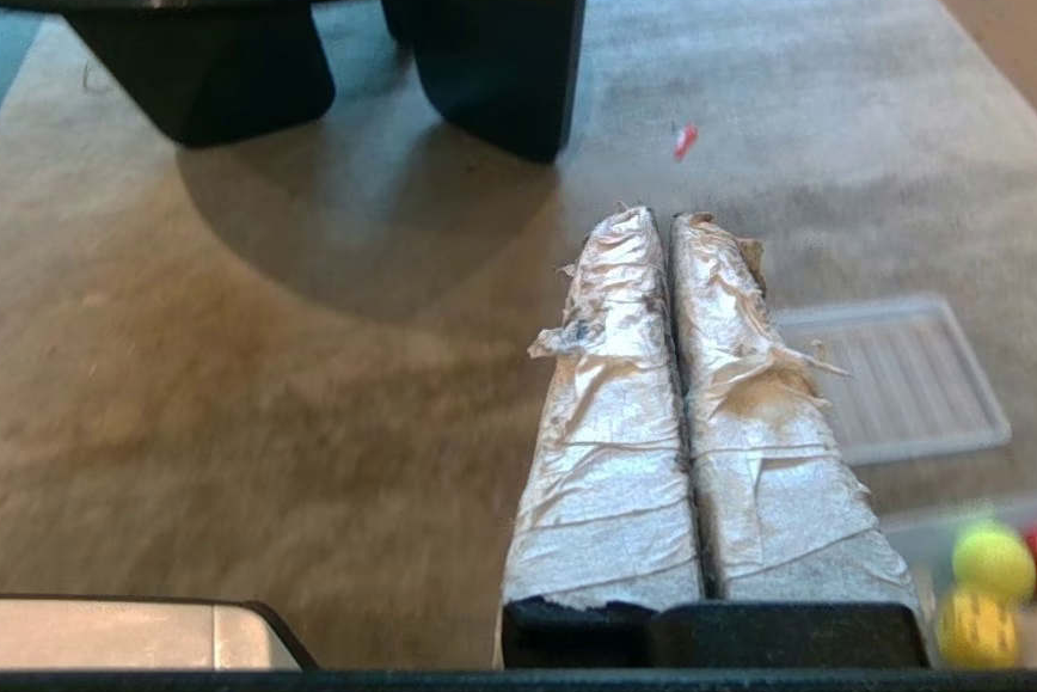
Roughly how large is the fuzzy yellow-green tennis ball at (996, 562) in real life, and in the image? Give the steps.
Physical size ≈ 5.9 cm
Edges: (984, 592), (1010, 529)
Apparent size = √((1010 - 984)² + (592 - 529)²) = 68 px
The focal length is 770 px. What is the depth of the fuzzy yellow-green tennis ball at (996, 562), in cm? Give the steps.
Distance = focal length · physical size / apparent size = 770 · 5.9 / 68 = 66.8 cm
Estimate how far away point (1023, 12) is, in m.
1.287
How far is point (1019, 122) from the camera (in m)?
1.107
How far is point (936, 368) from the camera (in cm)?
84.1
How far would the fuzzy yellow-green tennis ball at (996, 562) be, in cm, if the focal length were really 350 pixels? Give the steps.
Distance = focal length · physical size / apparent size = 350 · 5.9 / 68 = 30.4 cm
